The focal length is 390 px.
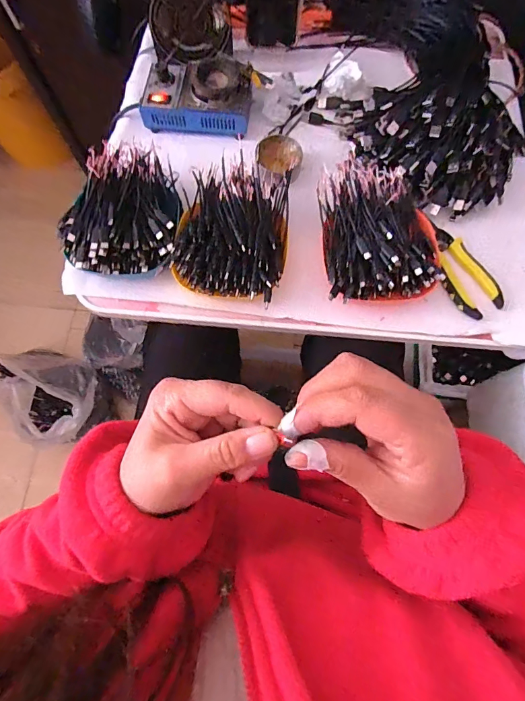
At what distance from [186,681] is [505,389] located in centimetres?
54.7

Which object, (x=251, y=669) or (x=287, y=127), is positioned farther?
(x=287, y=127)

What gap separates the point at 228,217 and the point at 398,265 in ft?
0.665

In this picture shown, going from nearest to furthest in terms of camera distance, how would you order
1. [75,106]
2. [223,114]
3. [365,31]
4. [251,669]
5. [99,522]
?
1. [251,669]
2. [99,522]
3. [223,114]
4. [365,31]
5. [75,106]

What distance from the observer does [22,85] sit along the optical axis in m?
0.983

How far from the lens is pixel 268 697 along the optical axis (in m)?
0.185

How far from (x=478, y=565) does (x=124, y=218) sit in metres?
0.461

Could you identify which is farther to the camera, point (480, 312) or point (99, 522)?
point (480, 312)

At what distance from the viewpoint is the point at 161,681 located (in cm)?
18.9

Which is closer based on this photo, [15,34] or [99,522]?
[99,522]

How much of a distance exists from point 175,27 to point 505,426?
29.15 inches

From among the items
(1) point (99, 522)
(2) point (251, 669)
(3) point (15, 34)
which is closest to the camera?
(2) point (251, 669)

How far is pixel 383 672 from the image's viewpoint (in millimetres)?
201

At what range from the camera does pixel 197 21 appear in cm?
56.5

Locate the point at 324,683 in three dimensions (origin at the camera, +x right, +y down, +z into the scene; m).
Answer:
(0.031, 0.166, 0.194)

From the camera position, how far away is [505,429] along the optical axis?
0.551 m

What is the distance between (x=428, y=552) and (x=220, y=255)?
33.5cm

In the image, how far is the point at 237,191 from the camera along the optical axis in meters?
0.474

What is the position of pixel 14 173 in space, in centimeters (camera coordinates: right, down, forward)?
(-74.2, -52.9, 116.3)

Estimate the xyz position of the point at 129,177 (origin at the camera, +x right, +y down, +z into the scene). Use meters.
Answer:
(-0.165, -0.215, 0.484)

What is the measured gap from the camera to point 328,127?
0.566 meters

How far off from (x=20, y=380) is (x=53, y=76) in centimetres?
66.5

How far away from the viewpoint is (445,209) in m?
0.507
